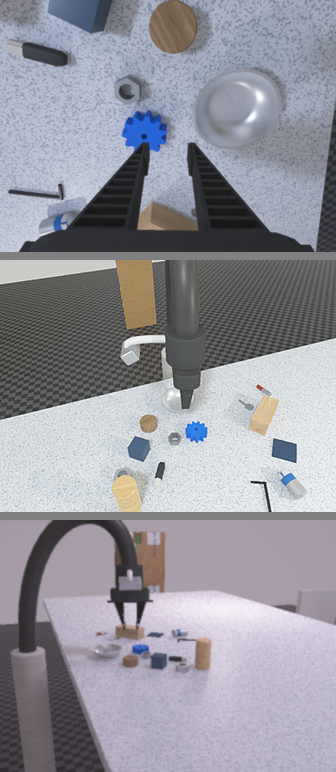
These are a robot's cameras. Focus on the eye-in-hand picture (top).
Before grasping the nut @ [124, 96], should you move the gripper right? no
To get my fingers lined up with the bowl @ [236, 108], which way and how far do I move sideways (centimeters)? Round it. right: 8 cm
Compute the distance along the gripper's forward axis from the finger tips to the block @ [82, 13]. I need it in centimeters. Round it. about 5 cm
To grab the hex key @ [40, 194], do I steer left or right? left
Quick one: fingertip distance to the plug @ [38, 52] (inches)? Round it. about 6 in
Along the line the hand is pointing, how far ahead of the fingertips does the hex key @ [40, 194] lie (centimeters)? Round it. about 8 cm
